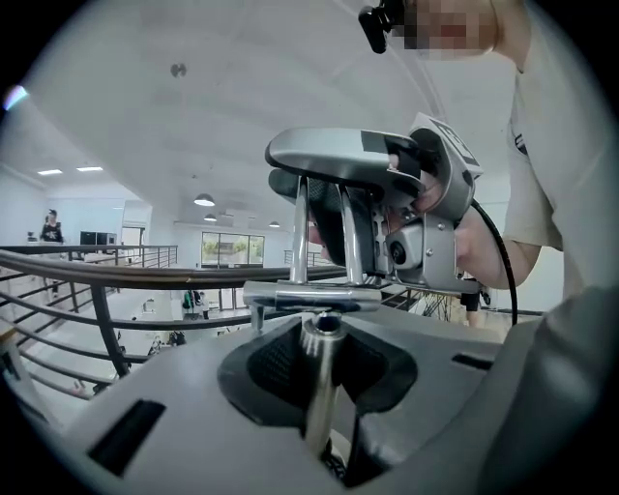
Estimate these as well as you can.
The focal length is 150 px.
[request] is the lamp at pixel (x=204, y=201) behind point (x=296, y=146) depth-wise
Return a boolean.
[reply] true
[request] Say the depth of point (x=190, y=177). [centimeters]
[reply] 366.8 centimeters
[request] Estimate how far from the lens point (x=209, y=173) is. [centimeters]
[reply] 374.3 centimeters
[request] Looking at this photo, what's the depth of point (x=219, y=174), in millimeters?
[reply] 3908 millimeters
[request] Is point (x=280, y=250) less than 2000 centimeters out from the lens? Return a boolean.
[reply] true
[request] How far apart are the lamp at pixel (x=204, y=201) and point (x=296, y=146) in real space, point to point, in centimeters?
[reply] 416.8 centimeters
